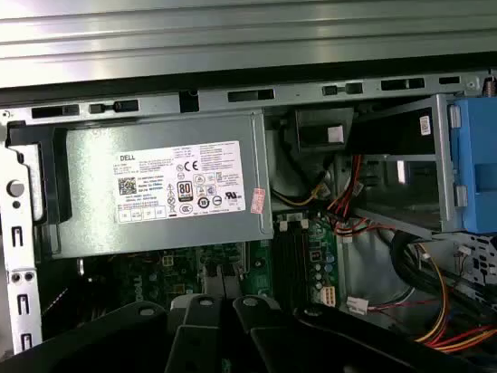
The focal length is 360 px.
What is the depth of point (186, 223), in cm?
21.7
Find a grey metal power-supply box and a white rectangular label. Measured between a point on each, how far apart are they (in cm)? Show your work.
Grey metal power-supply box: at (164, 183), depth ≈ 21.6 cm
White rectangular label: at (187, 180), depth ≈ 21.6 cm
Offset in the image plane ≈ 1.4 cm
Depth offset = 21.6 - 21.6 = 0.0 cm
Total distance = sqrt(offset in the image plane^2 + depth offset^2) = sqrt(1.4^2 + 0.0^2) = 1.4 cm
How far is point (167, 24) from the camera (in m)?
0.37
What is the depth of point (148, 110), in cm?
20.5
